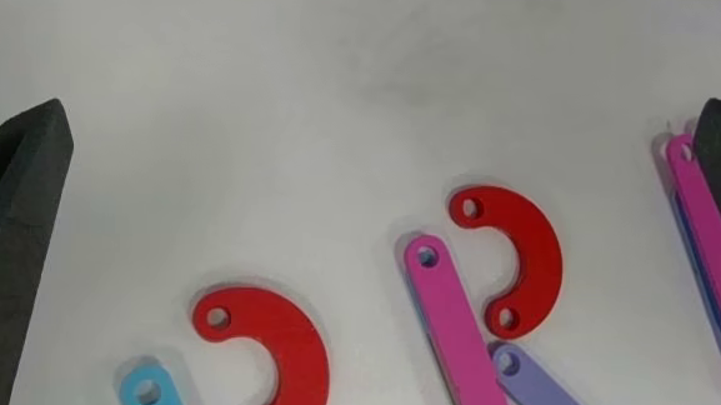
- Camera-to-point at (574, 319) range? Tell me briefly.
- I'd say 14.7 inches.
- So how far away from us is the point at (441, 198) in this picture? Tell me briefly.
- It's 14.4 inches away.
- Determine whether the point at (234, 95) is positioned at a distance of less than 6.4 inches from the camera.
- No.
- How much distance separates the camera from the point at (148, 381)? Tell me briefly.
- Estimated at 12.3 inches.
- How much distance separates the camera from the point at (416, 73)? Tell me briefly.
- Depth: 14.7 inches.
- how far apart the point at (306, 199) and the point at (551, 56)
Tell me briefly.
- About 5.6 inches, straight-line.
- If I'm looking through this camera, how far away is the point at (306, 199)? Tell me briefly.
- Its depth is about 13.7 inches.
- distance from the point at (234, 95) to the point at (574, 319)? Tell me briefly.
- Just about 7.2 inches.
